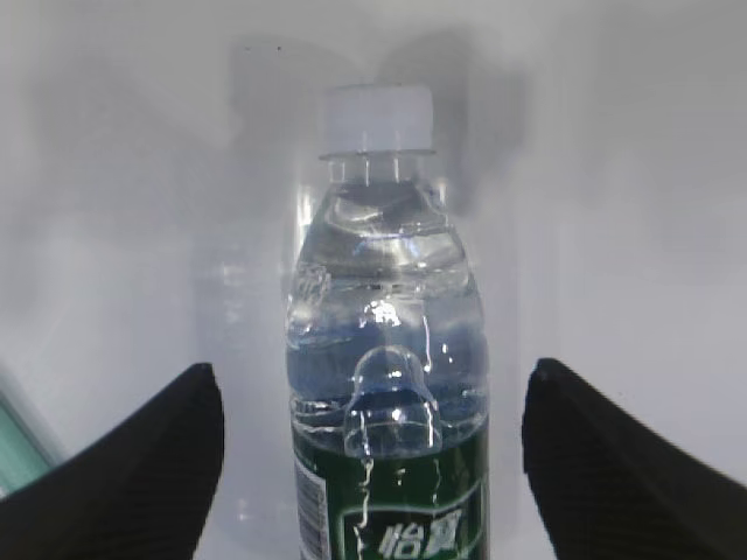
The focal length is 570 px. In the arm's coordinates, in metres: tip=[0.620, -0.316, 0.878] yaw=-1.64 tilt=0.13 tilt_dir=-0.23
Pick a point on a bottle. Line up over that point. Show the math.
Bottle: at (385, 302)
Going straight down, the gripper lands at: (365, 314)
Gap right in the picture ≈ 0.006 m
Gap up in the picture ≈ 0.002 m
Picture right, in the arm's axes = (cos(yaw), sin(yaw)) = (cos(-1.64), sin(-1.64)) = (-0.069, -0.998)
Picture up, in the arm's axes = (-sin(yaw), cos(yaw)) = (0.998, -0.069)
Move = gap right × picture right + gap up × picture up = 0.006 × (-0.069, -0.998) + 0.002 × (0.998, -0.069) = (0.002, -0.006) m
New position = tip + move = (0.620, -0.316) + (0.002, -0.006) = (0.622, -0.322) m
Length of the move = √(0.002² + (-0.006)²) = 0.006 m
Lined up before the move (within 0.02 m)? 0.006 < 0.02, so yes
